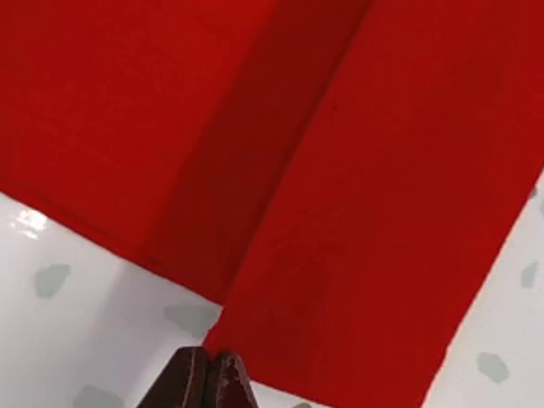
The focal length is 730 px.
(1) The point at (x=233, y=356) or the point at (x=123, y=153): which one is farther away from the camera?
Solution: the point at (x=123, y=153)
(2) Quick one: depth of the point at (x=118, y=168)? A rough figure will do. Don't use digits.
Solution: nineteen centimetres
(3) From where this photo was taken, how far away is the point at (x=276, y=81)? A rough figure will do. Don't use digits.
Solution: nineteen centimetres
(4) What's the depth of the point at (x=328, y=2) in this frame? A rough figure will do. Don't use digits.
Solution: nineteen centimetres
(5) distance camera the point at (x=526, y=15)
A rough figure will do. Don't use digits.
Solution: nineteen centimetres
